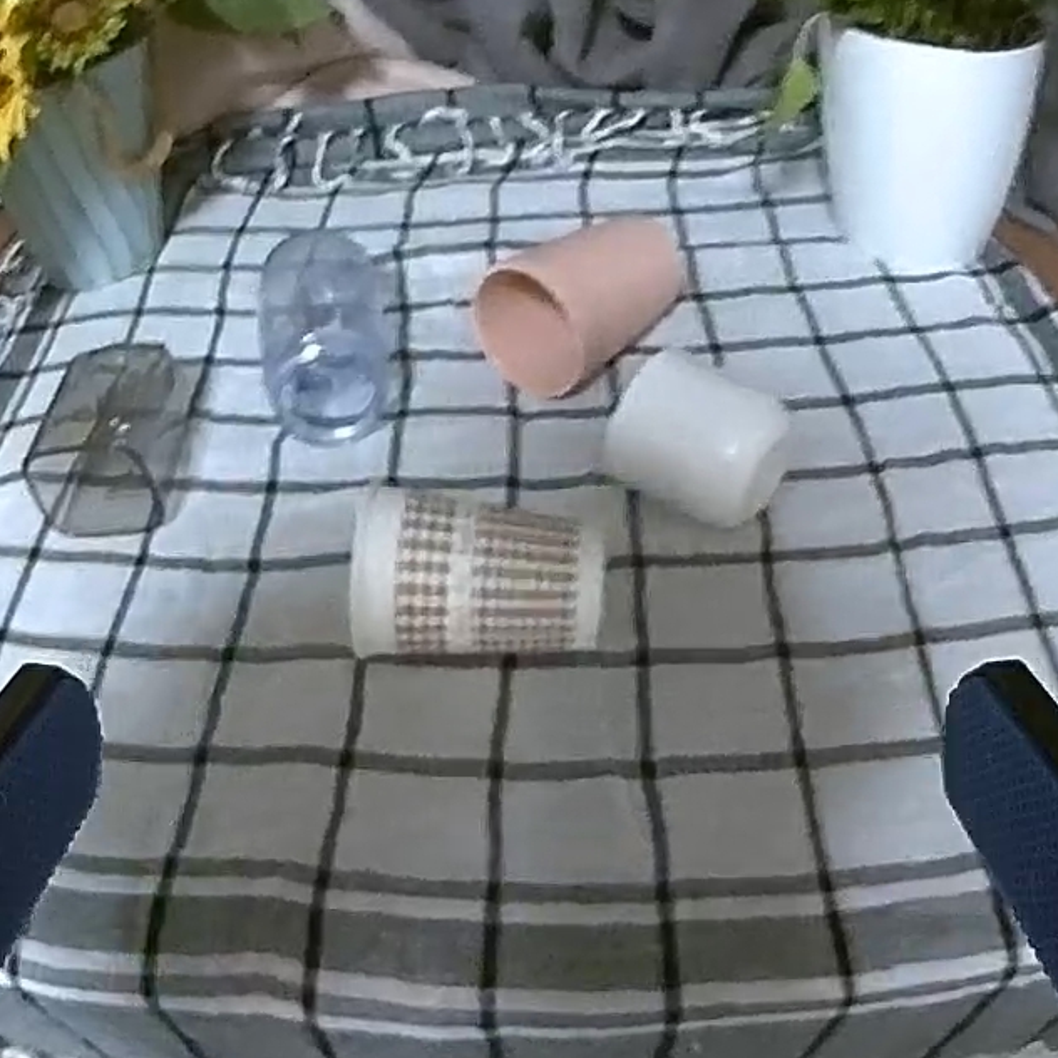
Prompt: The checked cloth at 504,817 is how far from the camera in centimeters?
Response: 34.8

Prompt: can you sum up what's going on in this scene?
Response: several cups in different colours and materials are scattered over a white cloth with dark grid lines. a potted plant and a vase of yellow flowers sit at the far corners, and two dark gripper fingers poke in from the sides.

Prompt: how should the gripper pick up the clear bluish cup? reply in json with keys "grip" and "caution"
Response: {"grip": "close the jaws gently across the sides of the cup", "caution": "it's see-through and could roll, so approach slowly and don't squeeze hard"}

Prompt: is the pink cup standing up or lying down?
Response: lying on its side

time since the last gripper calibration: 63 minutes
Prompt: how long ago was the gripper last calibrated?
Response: it was last calibrated 63 minutes ago.

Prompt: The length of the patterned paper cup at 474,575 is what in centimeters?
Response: 9.6

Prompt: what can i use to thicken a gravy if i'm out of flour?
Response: cornstarch mixed with cold water

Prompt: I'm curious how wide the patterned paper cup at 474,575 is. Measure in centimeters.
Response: 6.1

